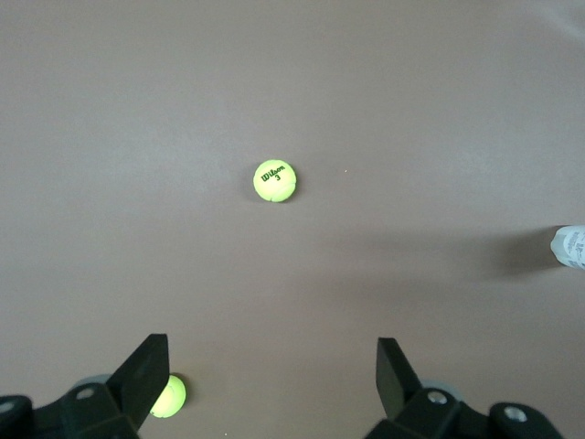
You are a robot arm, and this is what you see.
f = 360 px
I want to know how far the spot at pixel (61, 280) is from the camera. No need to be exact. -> 630 millimeters
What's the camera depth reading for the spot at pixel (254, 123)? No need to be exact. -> 606 millimeters
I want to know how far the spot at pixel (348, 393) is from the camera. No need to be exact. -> 648 millimeters
